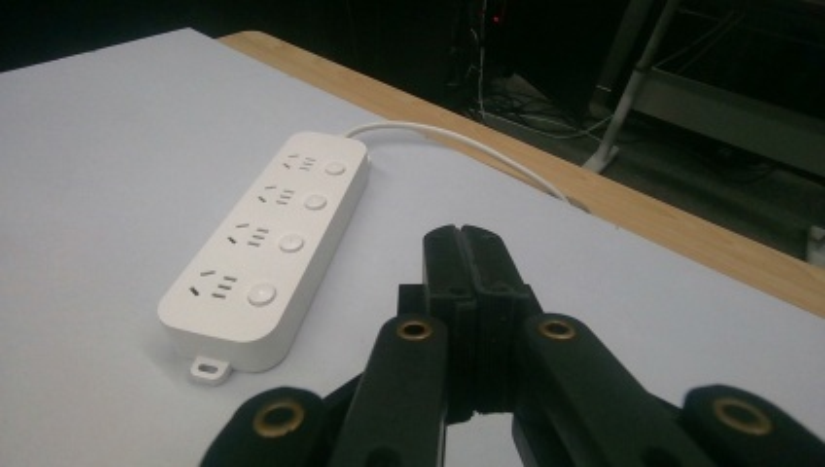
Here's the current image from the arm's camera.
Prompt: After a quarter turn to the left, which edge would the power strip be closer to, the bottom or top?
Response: bottom

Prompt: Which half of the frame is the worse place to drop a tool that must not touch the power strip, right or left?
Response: left

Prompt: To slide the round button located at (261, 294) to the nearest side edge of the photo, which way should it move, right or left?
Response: left

